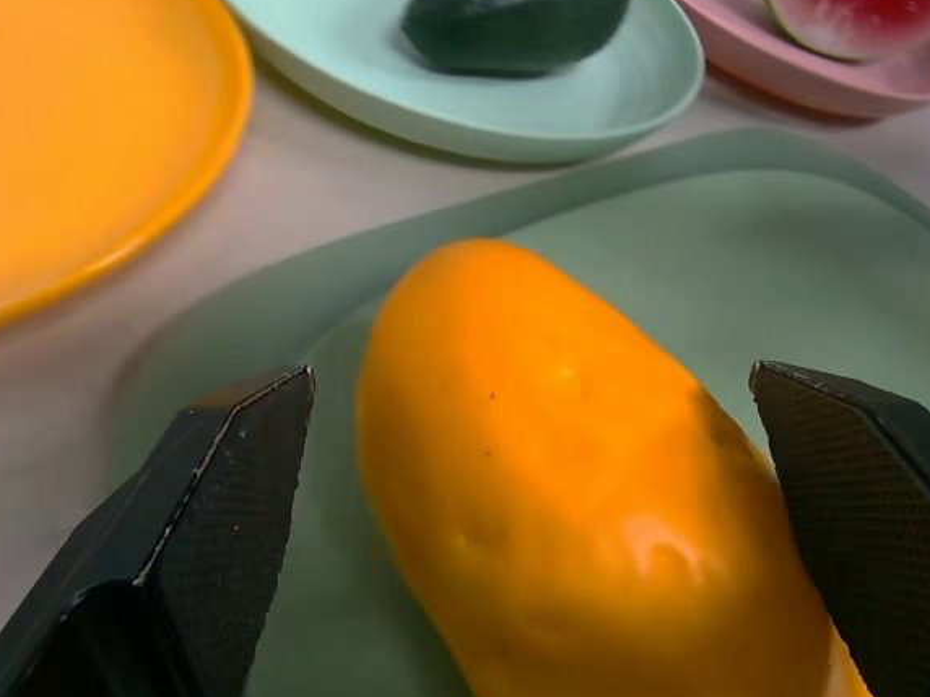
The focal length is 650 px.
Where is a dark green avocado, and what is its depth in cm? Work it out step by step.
Location: (525, 5)
Endpoints: (408, 6), (626, 6)
Size in the image = 626 - 408 = 218 px
True size ≈ 7.7 cm
Depth = focal length * true size / size in the image = 650 * 7.7 / 218 = 23.0 cm
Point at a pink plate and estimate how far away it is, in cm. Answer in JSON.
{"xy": [766, 59], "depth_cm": 28.1}
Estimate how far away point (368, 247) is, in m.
0.173
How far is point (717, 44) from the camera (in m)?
0.287
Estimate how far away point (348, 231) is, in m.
0.176
